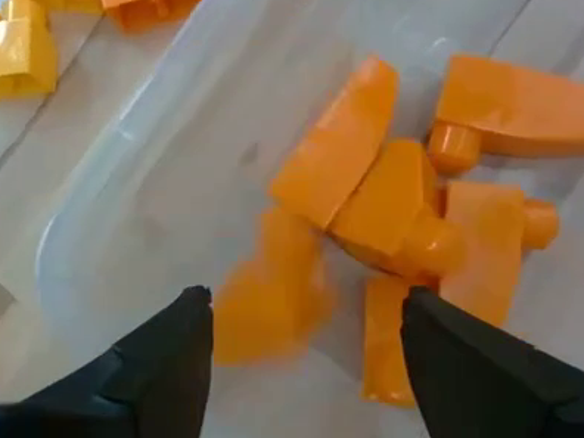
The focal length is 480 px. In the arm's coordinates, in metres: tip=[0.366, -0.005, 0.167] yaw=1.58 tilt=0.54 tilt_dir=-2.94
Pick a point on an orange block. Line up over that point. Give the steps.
Orange block: pixel (317, 177)
Where the gripper would land: (317, 309)
Error right in the picture ≈ 0.003 m
Error up in the picture ≈ 0.069 m
Picture right, in the arm's axes = (cos(yaw), sin(yaw)) = (cos(1.58), sin(1.58)) = (-0.009, 1.000)
Picture up, in the arm's axes = (-sin(yaw), cos(yaw)) = (-1.000, -0.009)
Move = error right × picture right + error up × picture up = 0.003 × (-0.009, 1.000) + 0.069 × (-1.000, -0.009) = (-0.069, 0.002) m
Goal = tip + move = (0.366, -0.005) + (-0.069, 0.002) = (0.297, -0.003) m
Length of the move = √((-0.069)² + 0.002²) = 0.069 m
Lined up before the move (within 0.02 m)? 0.069 ≥ 0.02, so no
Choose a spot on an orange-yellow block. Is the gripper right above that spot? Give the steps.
Orange-yellow block: pixel (276, 294)
Where the gripper would land: (317, 309)
Error right in the picture ≈ -0.019 m
Error up in the picture ≈ 0.007 m
Picture right, in the arm's axes = (cos(yaw), sin(yaw)) = (cos(1.58), sin(1.58)) = (-0.009, 1.000)
Picture up, in the arm's axes = (-sin(yaw), cos(yaw)) = (-1.000, -0.009)
Move = error right × picture right + error up × picture up = -0.019 × (-0.009, 1.000) + 0.007 × (-1.000, -0.009) = (-0.007, -0.019) m
Goal = tip + move = (0.366, -0.005) + (-0.007, -0.019) = (0.359, -0.024) m
Length of the move = √((-0.007)² + (-0.019)²) = 0.02025 m
Lined up (within 0.02 m)? 0.02025 ≥ 0.02, so no
